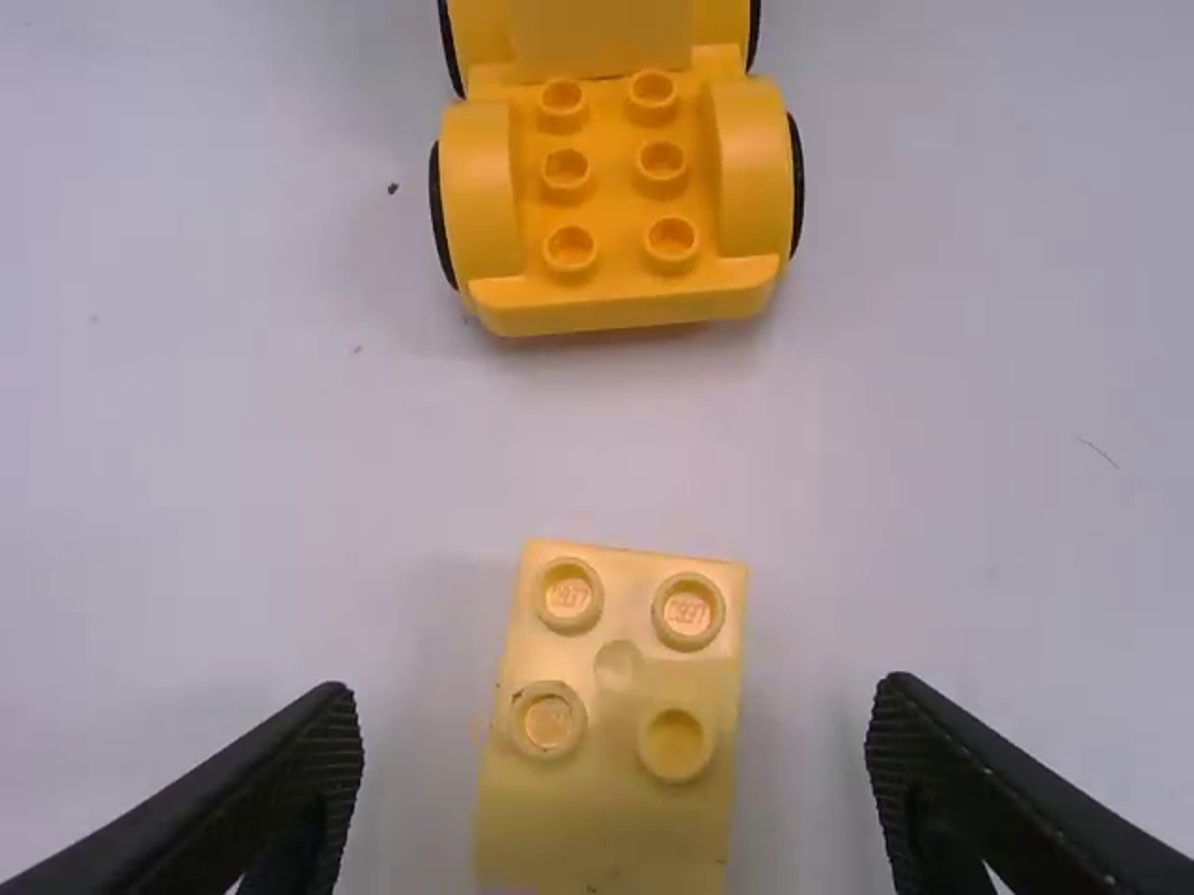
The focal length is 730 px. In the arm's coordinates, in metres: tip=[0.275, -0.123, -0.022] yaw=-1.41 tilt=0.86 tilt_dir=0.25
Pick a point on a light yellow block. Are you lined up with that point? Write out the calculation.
Light yellow block: at (616, 718)
Spot straight below the gripper: (616, 718)
Offset right in the picture ≈ 0.000 m
Offset up in the picture ≈ 0.000 m
Picture right, in the arm's axes = (cos(yaw), sin(yaw)) = (cos(-1.41), sin(-1.41)) = (0.160, -0.987)
Picture up, in the arm's axes = (-sin(yaw), cos(yaw)) = (0.987, 0.160)
Move = offset right × picture right + offset up × picture up = 0.000 × (0.160, -0.987) + 0.000 × (0.987, 0.160) = (0.000, 0.000) m
New position = tip + move = (0.275, -0.123) + (0.000, 0.000) = (0.275, -0.123) m
Distance to move = √(0.000² + 0.000²) = 0.000 m
Lined up (within 0.02 m)? 0.000 < 0.02, so yes
